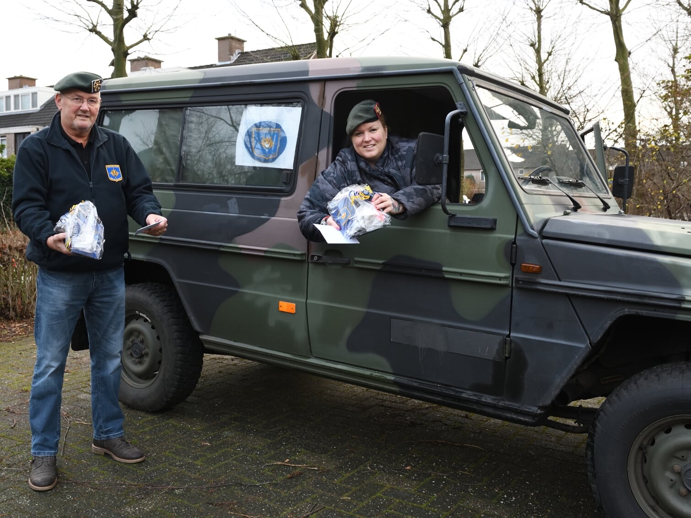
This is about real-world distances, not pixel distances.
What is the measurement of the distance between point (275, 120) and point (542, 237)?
185 centimetres

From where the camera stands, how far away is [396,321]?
345cm

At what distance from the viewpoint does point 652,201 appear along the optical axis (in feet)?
29.2

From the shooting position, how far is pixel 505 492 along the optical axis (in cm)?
344

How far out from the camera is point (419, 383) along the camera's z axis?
11.1ft

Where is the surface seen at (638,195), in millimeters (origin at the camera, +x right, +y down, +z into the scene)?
(4234, -913, 9111)

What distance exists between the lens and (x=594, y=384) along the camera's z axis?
3297mm

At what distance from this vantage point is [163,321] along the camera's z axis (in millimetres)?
4379

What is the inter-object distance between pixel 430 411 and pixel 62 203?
2880 millimetres

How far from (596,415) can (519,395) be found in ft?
1.23

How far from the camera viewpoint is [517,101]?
3.71 meters

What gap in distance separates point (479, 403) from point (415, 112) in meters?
1.99

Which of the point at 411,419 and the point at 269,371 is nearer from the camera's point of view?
the point at 411,419

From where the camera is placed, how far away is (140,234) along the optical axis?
4.43 metres

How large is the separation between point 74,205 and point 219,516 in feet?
5.87

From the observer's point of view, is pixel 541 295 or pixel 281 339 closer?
pixel 541 295

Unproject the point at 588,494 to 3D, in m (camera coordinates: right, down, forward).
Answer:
(1.32, 1.28, 3.45)

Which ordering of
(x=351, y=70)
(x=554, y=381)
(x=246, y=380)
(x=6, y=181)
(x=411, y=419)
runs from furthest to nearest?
(x=6, y=181), (x=246, y=380), (x=411, y=419), (x=351, y=70), (x=554, y=381)

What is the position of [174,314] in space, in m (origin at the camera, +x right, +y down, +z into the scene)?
(-1.16, 0.38, 4.40)

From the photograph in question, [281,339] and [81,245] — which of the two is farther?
[281,339]

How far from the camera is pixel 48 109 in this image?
37.2m

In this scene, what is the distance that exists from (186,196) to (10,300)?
4371mm

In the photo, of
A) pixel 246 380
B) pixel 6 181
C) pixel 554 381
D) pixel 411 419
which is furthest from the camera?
pixel 6 181
